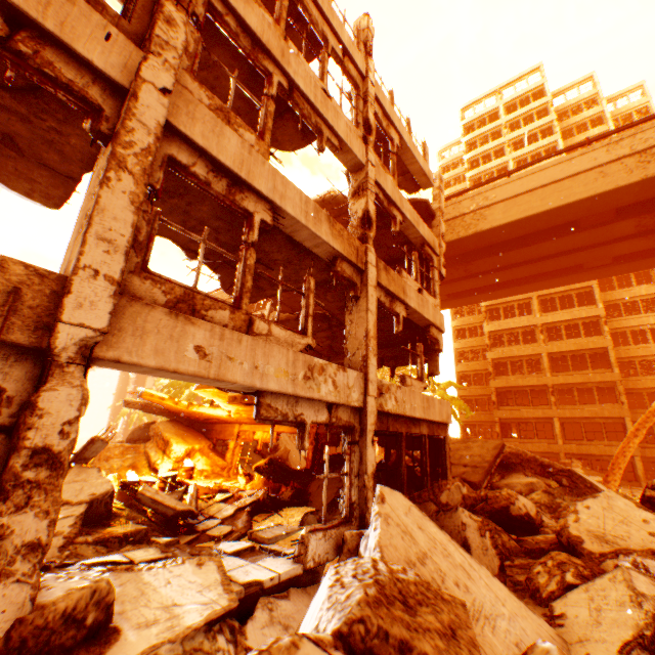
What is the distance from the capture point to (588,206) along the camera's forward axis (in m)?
18.4

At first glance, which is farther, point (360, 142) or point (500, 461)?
point (500, 461)

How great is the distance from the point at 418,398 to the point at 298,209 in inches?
221

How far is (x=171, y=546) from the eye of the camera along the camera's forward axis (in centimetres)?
539

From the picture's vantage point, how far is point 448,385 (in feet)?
93.4

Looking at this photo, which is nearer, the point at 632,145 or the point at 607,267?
the point at 632,145

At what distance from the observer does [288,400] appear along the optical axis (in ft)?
16.4

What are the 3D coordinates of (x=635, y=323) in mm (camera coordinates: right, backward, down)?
(30079, -32031, -350)

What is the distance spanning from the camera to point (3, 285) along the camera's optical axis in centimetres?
260

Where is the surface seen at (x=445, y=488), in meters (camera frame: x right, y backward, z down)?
(2.53, -7.02, 3.45)

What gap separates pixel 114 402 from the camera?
54500 mm

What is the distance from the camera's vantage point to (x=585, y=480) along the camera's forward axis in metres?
9.05

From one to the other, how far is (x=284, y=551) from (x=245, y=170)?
5902 millimetres

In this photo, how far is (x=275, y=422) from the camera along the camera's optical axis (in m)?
4.81

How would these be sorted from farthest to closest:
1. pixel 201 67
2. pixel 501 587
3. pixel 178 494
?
pixel 178 494
pixel 201 67
pixel 501 587

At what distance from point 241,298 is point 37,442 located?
269cm

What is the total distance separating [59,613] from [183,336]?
2.44 metres

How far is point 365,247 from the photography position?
7.59 metres

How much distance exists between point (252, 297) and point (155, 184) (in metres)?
5.86

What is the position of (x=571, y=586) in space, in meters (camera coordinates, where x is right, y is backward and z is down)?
(3.29, -4.42, 3.50)

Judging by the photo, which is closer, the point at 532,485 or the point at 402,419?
the point at 402,419

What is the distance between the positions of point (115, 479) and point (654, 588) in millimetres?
13087

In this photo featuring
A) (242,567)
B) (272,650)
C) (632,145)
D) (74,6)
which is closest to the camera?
(272,650)
